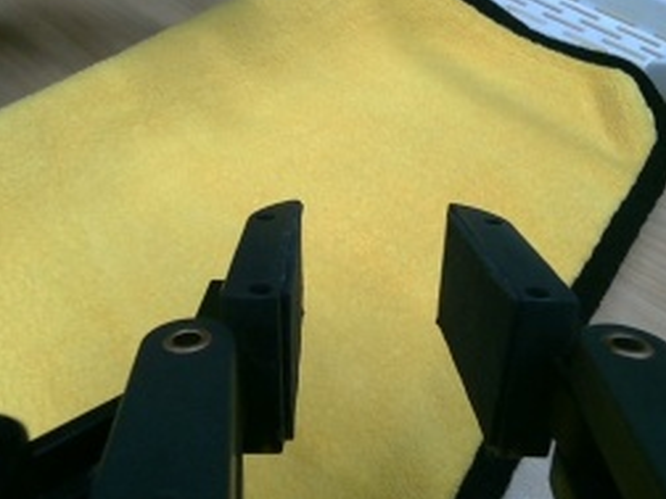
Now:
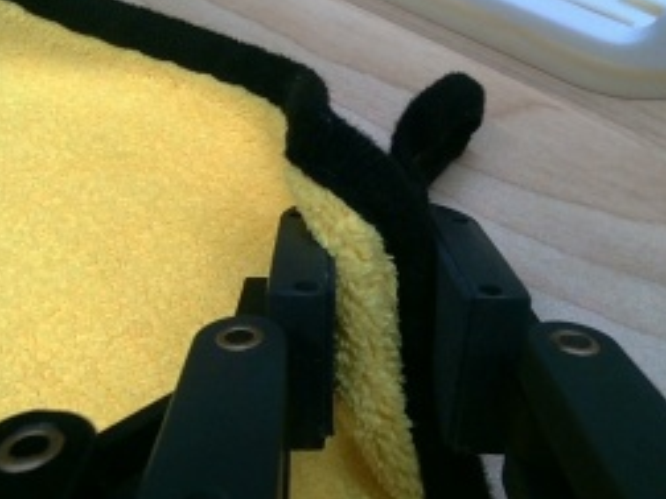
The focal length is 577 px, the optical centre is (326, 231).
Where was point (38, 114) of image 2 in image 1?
[323, 65]
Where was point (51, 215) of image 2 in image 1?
[341, 108]
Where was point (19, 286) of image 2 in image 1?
[333, 133]
